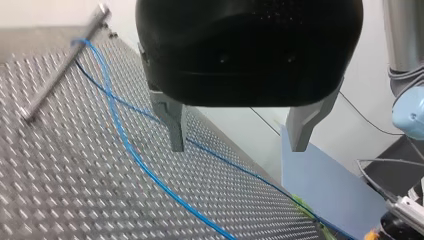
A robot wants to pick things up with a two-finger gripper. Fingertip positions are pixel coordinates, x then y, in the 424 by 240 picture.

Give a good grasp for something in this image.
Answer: [[122, 157], [140, 157]]

